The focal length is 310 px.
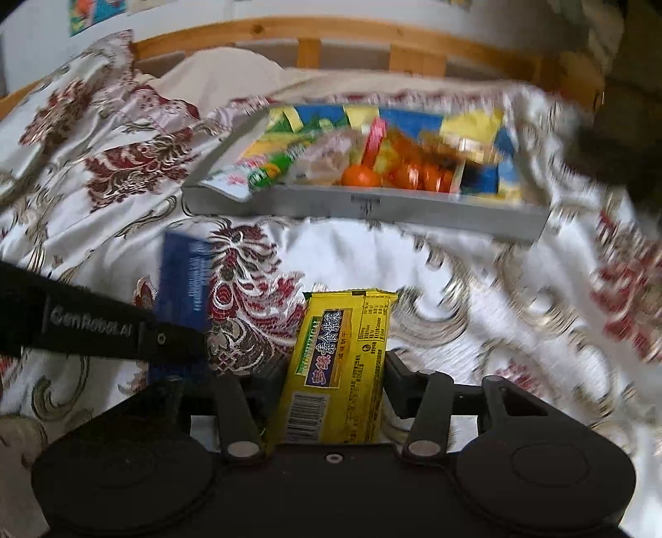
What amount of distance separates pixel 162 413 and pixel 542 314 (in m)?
0.240

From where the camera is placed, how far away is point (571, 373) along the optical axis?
16.4cm

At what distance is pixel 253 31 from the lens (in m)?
0.450

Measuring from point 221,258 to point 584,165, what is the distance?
1.380 ft

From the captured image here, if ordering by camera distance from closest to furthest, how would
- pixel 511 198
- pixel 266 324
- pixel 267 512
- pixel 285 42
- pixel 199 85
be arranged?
pixel 267 512, pixel 266 324, pixel 511 198, pixel 199 85, pixel 285 42

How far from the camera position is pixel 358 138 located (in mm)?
299

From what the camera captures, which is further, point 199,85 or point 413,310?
point 199,85

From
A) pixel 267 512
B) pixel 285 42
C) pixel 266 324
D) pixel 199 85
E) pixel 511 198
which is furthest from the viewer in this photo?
pixel 285 42

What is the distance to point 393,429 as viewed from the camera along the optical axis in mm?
151

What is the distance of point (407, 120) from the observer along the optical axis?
391mm

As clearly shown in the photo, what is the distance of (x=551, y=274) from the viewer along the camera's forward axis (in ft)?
0.727

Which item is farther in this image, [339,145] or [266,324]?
[339,145]

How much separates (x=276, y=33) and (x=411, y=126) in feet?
1.184

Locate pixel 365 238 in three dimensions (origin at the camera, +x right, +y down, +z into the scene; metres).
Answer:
(0.024, -0.037, 0.239)

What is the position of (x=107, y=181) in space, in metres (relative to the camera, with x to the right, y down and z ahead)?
(-0.281, -0.130, 0.290)

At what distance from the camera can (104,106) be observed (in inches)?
14.25

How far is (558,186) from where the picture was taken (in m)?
0.282

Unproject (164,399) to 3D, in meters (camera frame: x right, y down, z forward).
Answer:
(-0.047, 0.031, 0.072)

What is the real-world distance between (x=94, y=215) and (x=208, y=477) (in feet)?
1.067

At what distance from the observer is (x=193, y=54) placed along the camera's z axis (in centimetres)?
43.7

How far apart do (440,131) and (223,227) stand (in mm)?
325

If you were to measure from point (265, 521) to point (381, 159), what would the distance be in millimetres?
294

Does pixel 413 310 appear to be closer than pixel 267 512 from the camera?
No
